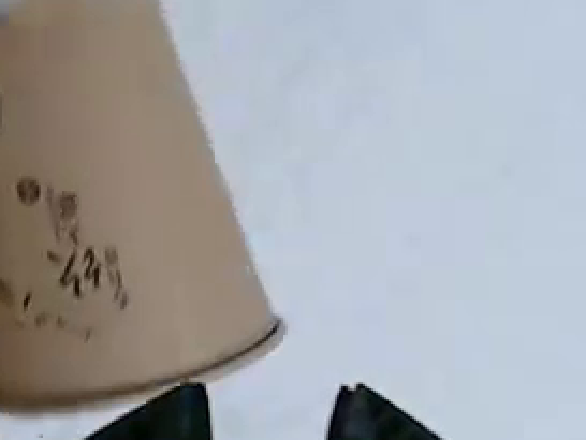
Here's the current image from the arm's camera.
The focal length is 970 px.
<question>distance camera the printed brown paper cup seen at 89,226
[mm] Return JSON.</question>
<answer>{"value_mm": 207}</answer>
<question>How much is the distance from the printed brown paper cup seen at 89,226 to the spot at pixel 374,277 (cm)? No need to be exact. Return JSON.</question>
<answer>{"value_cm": 11}</answer>
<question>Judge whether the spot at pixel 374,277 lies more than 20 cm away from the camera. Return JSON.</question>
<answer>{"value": true}</answer>
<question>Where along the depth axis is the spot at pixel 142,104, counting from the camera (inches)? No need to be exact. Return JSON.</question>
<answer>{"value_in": 9}</answer>
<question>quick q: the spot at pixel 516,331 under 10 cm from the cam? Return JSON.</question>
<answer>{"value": false}</answer>
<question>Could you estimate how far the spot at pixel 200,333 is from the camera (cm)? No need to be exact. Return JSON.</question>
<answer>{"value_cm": 21}</answer>
